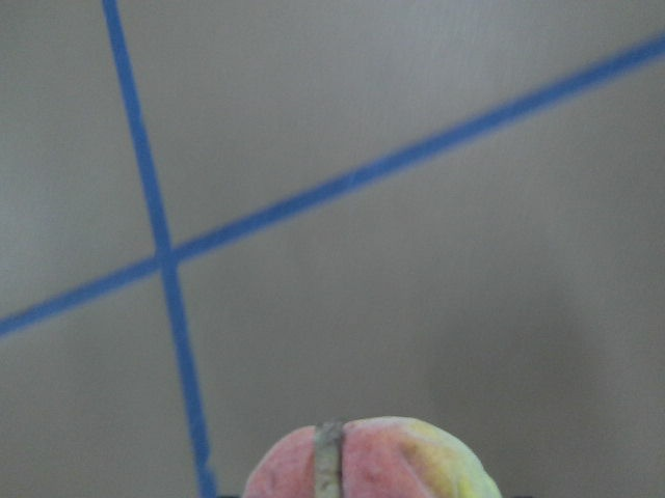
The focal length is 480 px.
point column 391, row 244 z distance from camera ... 9.4 in.
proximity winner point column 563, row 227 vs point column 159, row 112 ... Point column 563, row 227.
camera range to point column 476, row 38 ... 9.8 in.
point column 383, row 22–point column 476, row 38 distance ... 2.0 in.
